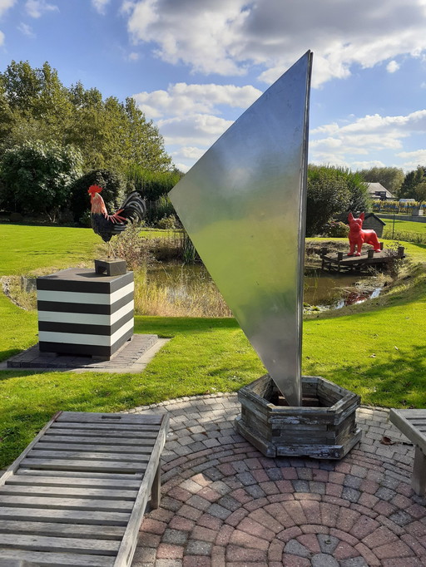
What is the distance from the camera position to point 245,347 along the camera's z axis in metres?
6.70

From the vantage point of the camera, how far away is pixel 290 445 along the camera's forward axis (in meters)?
3.63

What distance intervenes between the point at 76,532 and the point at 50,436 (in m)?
1.16

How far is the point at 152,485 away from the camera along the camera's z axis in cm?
296

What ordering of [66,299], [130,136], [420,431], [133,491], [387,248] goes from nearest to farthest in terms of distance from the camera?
[133,491] < [420,431] < [66,299] < [387,248] < [130,136]

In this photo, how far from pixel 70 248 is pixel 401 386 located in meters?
14.2

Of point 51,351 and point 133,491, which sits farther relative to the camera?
point 51,351

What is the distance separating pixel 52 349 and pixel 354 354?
4.51 m

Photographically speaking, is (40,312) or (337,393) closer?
(337,393)

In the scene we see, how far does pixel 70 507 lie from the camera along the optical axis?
2.32 m

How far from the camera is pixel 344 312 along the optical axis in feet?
33.3

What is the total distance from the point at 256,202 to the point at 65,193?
2501 cm

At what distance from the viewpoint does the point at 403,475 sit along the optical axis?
3436 millimetres

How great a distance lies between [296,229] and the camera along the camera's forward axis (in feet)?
10.7

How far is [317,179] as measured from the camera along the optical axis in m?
25.2

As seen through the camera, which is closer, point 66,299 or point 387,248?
point 66,299

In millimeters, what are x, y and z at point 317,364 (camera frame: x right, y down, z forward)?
(1503, 1168, 5957)

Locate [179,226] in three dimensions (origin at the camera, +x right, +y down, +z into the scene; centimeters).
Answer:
(-160, -270, 1959)

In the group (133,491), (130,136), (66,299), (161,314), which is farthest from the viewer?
(130,136)

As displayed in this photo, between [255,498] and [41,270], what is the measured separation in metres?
11.6

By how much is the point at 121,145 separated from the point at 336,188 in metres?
21.3

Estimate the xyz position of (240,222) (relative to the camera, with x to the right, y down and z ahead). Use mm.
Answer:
(233, -512, 3465)

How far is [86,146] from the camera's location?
3219cm
